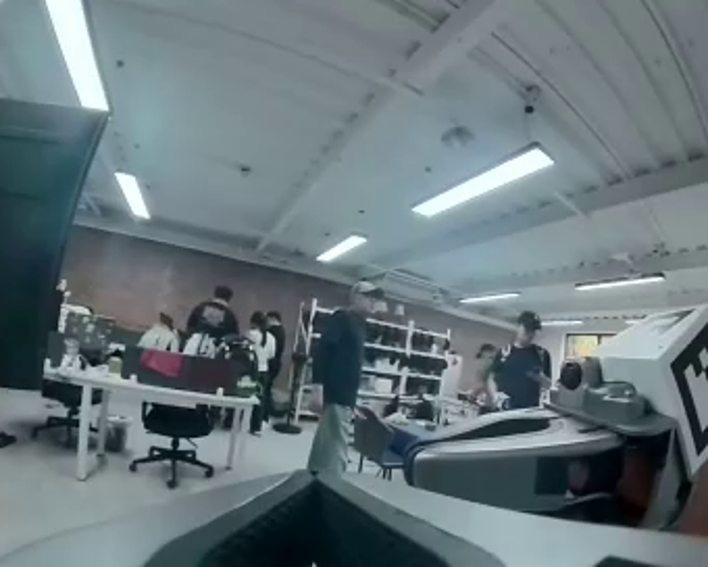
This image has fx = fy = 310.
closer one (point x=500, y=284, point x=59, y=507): Point x=59, y=507
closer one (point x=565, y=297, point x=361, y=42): Point x=361, y=42
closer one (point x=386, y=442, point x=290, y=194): Point x=386, y=442
